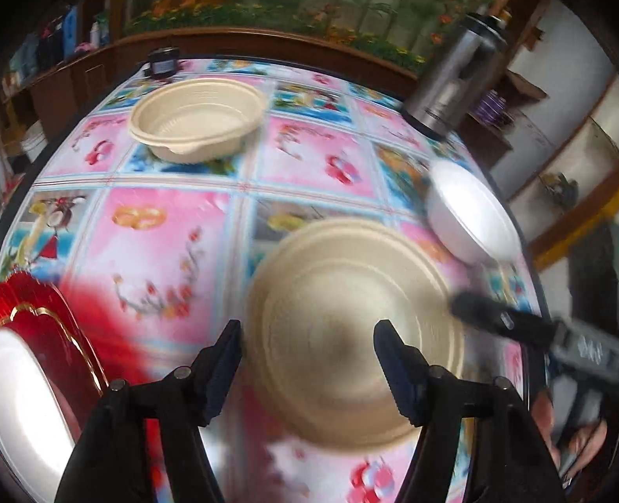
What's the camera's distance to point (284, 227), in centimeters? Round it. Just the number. 20
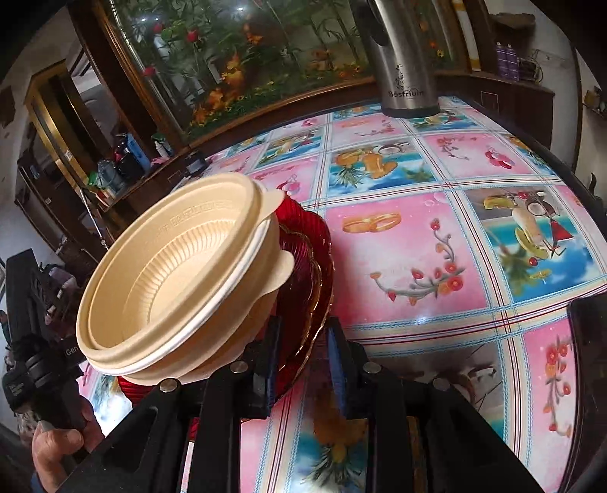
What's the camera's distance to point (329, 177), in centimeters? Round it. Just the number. 28
